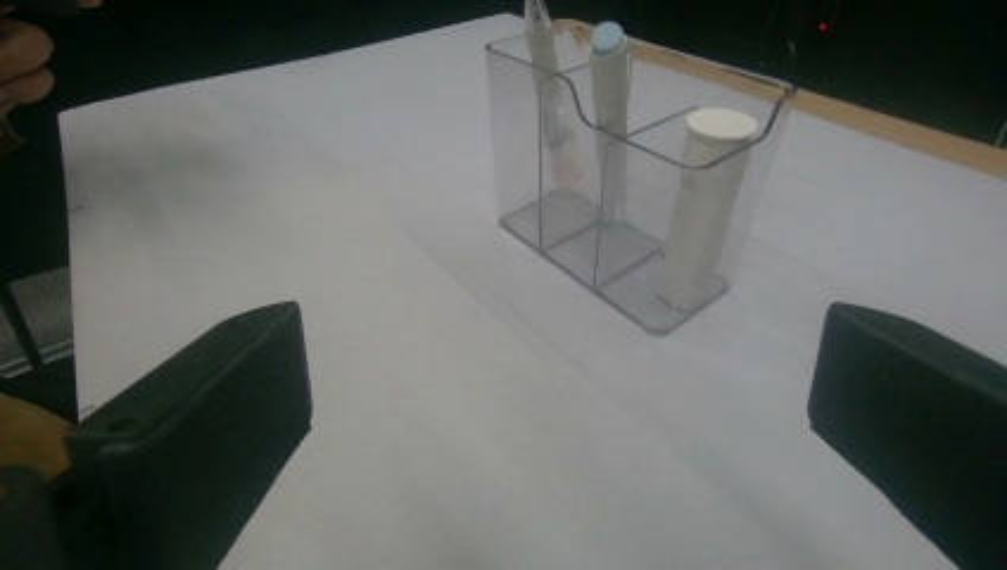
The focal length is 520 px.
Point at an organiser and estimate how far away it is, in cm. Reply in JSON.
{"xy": [630, 205], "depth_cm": 21.1}
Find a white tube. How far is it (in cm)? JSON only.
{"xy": [723, 127], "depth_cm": 19.6}
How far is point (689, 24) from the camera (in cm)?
160.6
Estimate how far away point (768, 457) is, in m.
0.190
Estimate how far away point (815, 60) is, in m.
1.799
